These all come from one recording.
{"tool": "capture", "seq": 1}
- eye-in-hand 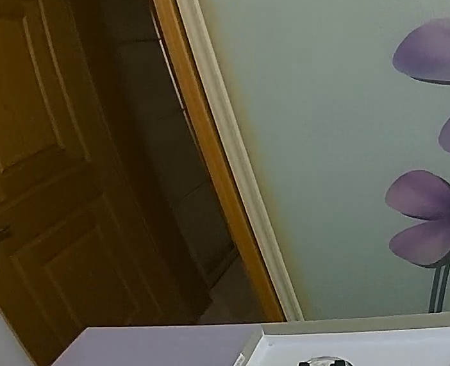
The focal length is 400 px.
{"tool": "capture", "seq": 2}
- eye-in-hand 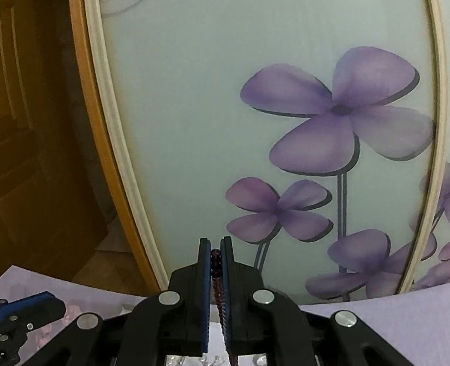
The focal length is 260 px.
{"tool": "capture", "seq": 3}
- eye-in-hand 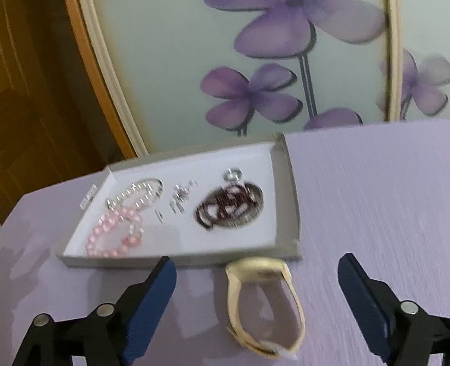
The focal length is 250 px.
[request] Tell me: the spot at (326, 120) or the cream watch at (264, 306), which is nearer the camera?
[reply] cream watch at (264, 306)
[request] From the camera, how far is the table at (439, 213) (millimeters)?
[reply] 183
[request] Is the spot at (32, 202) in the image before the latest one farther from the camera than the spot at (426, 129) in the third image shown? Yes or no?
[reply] Yes.
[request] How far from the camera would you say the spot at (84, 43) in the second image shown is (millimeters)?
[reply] 518
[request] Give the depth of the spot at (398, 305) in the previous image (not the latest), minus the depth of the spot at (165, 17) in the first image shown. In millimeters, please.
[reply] -432
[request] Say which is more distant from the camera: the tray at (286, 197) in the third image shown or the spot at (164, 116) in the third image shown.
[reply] spot at (164, 116) in the third image shown
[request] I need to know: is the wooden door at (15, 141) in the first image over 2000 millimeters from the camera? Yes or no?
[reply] No.
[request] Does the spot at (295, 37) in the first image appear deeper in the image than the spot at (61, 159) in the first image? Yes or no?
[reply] No.
